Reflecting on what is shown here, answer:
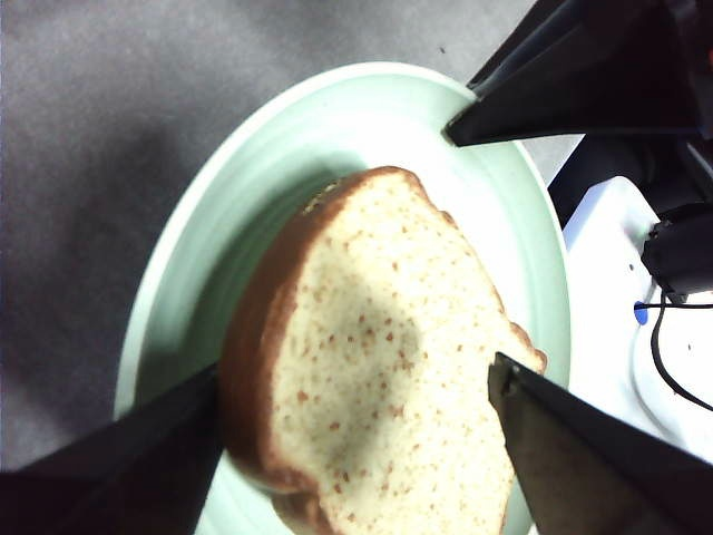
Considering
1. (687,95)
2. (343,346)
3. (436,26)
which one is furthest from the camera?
(436,26)

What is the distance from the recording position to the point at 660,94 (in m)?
0.151

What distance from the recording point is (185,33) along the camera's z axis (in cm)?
25.0

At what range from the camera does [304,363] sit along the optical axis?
11.6 centimetres

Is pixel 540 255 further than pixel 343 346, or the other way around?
pixel 540 255

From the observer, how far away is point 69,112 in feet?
0.705

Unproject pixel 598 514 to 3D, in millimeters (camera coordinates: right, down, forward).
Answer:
(39, 41, 85)

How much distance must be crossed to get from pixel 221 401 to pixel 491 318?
9.4 cm

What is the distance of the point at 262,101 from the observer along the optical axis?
0.265 metres

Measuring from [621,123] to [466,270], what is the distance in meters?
0.068

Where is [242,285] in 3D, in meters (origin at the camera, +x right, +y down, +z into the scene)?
(-0.037, 0.005, 0.152)

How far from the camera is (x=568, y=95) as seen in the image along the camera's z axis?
0.538 feet

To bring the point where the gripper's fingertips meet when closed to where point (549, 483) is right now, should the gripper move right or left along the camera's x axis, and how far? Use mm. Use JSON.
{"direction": "right", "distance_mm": 37}

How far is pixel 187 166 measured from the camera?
237 millimetres

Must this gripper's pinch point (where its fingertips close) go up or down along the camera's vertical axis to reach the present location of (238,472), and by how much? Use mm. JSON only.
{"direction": "down", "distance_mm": 19}

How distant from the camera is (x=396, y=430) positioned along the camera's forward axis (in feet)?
0.452

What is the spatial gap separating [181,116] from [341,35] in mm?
120

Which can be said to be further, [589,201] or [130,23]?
[589,201]

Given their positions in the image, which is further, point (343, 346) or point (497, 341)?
point (497, 341)

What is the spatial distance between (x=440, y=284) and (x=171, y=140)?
15.3cm

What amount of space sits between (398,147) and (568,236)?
0.895ft

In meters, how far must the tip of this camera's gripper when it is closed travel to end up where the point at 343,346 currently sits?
0.012

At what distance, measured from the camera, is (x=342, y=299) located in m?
0.126

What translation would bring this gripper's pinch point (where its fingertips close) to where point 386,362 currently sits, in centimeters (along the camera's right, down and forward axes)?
(0.6, -0.1, 0.3)

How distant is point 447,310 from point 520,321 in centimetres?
8.9

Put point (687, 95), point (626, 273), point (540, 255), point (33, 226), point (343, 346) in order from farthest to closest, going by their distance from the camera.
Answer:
1. point (626, 273)
2. point (540, 255)
3. point (33, 226)
4. point (687, 95)
5. point (343, 346)

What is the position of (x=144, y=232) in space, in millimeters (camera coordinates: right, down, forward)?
(-96, -16, 221)
